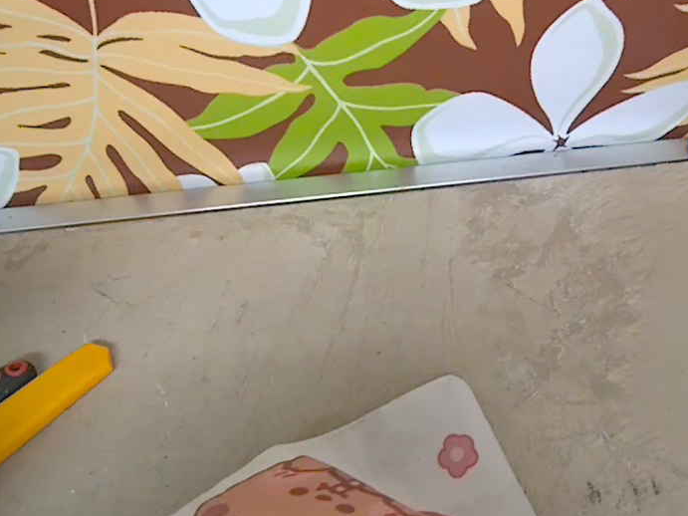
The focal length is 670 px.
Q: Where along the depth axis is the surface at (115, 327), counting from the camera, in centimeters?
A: Depth: 45.6cm.
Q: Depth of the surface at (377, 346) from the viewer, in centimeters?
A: Its depth is about 41.8cm.
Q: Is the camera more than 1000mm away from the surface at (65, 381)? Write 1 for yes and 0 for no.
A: 0
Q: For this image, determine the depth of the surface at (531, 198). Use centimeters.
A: About 47.0cm from the camera.
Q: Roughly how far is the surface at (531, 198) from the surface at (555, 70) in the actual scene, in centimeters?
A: The distance is about 8.6cm.
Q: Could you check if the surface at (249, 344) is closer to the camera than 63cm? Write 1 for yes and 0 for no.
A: 1
